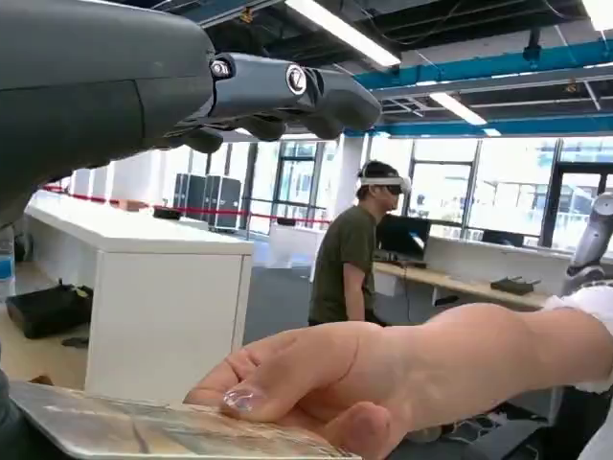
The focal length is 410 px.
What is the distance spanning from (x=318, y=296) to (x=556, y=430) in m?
1.123

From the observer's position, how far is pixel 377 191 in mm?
1870

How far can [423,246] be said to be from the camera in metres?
2.406

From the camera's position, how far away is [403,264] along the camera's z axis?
8.003 feet

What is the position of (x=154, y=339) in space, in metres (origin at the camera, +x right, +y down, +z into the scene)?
(-0.171, 0.123, 0.449)

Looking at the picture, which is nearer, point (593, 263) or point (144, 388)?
point (144, 388)

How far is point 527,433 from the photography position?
735mm

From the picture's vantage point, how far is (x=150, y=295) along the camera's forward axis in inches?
17.32

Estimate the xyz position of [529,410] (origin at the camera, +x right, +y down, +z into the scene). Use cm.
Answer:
(104.9, 85.7, 201.4)

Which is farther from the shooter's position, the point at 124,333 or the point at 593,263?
the point at 593,263

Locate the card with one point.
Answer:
(150, 430)

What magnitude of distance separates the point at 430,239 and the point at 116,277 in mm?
2209

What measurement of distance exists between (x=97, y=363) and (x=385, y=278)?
2.044 meters

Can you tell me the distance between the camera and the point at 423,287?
2.266m

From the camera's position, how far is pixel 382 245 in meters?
2.477

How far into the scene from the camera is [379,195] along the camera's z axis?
1.882 metres

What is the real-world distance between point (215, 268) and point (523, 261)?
202.6cm
